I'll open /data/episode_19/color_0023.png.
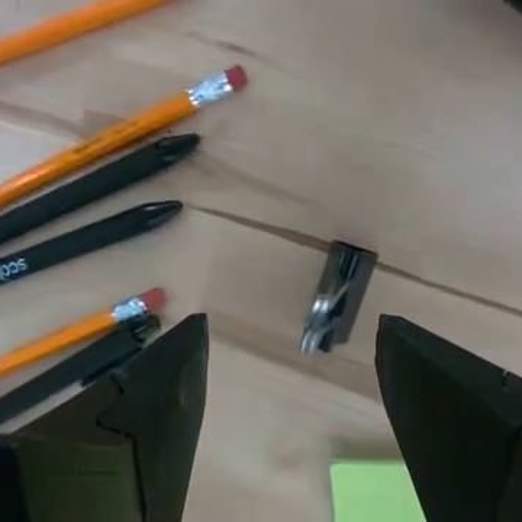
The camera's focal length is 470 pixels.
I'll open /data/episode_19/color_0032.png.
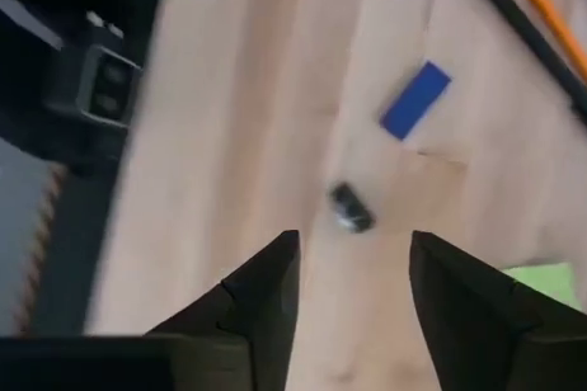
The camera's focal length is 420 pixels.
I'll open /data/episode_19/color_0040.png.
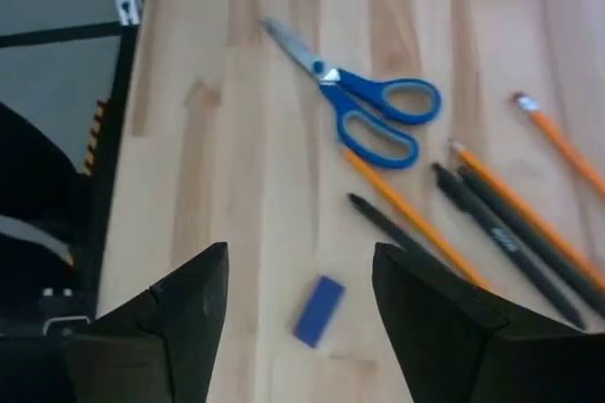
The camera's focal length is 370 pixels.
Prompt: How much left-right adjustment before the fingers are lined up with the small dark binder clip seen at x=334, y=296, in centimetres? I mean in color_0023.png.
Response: 1.5 cm to the right

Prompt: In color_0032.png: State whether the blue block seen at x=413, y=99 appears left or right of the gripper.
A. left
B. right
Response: B

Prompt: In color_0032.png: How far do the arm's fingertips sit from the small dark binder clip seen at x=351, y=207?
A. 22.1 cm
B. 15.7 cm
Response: B

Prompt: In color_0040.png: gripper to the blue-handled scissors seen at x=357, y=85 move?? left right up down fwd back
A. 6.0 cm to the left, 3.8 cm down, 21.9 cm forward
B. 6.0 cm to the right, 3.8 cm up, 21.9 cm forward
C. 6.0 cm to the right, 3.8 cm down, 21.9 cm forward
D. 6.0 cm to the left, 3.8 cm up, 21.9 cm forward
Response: B

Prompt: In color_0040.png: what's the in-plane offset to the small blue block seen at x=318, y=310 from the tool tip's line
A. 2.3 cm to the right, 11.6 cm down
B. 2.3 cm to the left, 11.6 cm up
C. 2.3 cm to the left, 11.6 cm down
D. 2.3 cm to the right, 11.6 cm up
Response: A

